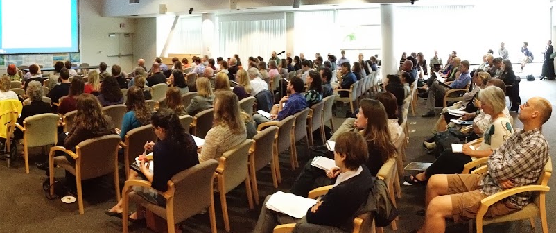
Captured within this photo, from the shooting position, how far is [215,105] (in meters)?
4.83

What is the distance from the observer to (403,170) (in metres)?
6.17

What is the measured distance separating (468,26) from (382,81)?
5.71m

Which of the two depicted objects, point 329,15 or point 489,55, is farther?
point 329,15

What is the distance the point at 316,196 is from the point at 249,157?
156 cm

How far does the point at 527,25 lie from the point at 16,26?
19276mm

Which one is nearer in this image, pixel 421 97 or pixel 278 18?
pixel 421 97

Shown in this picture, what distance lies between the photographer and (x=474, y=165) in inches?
185

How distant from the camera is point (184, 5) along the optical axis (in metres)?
20.1

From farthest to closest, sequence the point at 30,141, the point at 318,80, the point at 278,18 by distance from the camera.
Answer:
the point at 278,18, the point at 318,80, the point at 30,141

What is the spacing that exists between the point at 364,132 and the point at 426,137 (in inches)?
190

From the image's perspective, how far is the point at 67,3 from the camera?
819 inches

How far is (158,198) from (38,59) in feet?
58.6

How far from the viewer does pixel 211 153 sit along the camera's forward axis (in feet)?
15.7

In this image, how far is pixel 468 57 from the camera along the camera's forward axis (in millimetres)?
22932

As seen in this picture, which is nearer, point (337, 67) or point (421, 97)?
point (421, 97)

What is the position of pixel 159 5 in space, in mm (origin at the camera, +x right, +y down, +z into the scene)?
(-4264, -3985, 20304)

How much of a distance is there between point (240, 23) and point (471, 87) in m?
12.3

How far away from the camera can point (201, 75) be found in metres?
13.4

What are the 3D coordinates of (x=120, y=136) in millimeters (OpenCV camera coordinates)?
(-1617, 204, 5805)

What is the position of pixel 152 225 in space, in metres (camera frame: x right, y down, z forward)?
(-1.04, 0.90, 4.67)

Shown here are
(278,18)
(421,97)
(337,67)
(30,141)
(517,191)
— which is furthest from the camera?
(278,18)

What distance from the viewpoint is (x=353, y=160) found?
330cm
